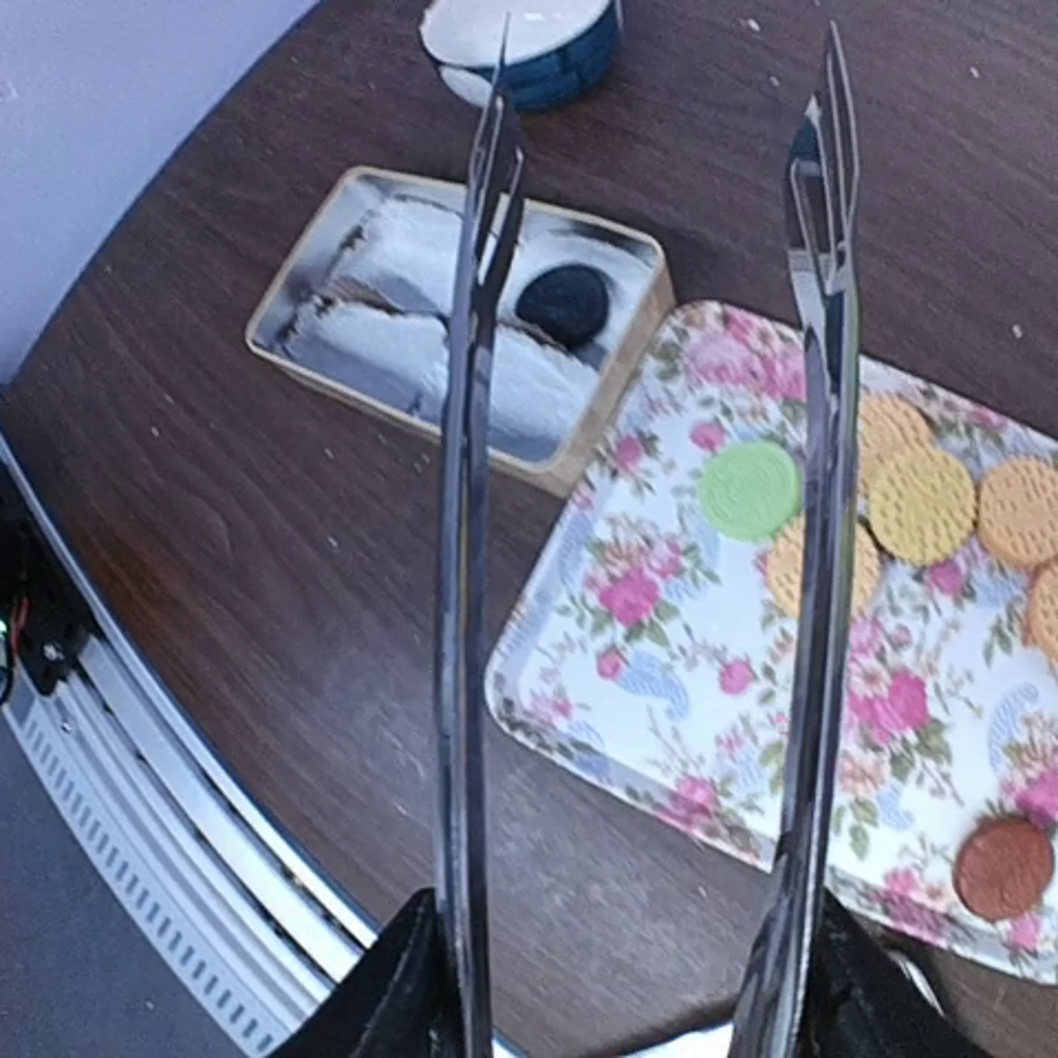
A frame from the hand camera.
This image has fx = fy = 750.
Prompt: If you pan a magnifier downward starting at the photo's top edge, which of the light green cookie at (748,490) or the dark red cookie at (1003,871) does it pass over first?
Response: The light green cookie.

Prompt: Nudge the light green cookie at (748,490) a little rightward in the picture: are the dark red cookie at (1003,871) and the light green cookie at (748,490) then further apart or closer together?
Response: Closer together.

Prompt: From the camera's view, does putting your hand on the left side of the light green cookie at (748,490) and pushing move the light green cookie at (748,490) toward the dark red cookie at (1003,871)?
Response: Yes.

